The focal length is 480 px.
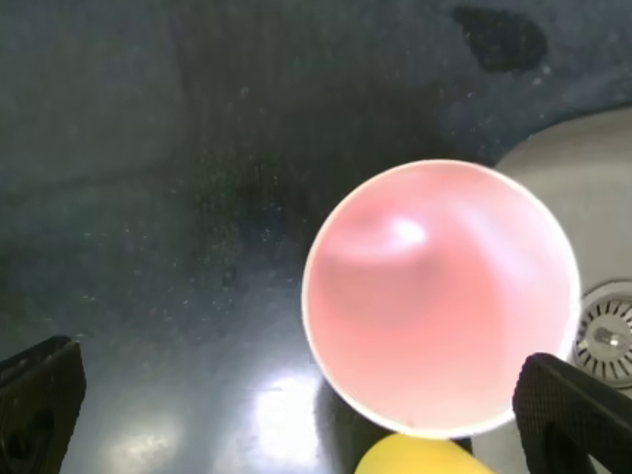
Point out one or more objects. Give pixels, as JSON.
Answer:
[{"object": "pink cup", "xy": [440, 295]}]

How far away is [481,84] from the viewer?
9.04 inches

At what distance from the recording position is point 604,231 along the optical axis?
9.36 inches

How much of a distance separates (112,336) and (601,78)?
0.260 metres

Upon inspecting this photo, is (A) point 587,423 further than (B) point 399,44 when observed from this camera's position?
No

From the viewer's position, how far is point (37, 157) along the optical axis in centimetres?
20.4

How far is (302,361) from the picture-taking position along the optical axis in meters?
0.221

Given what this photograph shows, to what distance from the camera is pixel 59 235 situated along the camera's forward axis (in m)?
0.206

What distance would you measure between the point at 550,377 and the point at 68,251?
19.6 centimetres

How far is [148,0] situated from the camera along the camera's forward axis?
0.686 feet

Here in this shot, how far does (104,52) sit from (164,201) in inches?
2.90

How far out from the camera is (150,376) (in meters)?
0.212

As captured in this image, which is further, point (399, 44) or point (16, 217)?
point (399, 44)

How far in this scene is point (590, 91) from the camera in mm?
236

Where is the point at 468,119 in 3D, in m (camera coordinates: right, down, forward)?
(0.071, -0.055, 0.229)

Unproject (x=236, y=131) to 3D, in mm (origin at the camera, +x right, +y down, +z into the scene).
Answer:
(-37, -49, 215)

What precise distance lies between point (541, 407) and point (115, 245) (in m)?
0.181

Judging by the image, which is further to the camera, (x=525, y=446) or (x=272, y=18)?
(x=272, y=18)
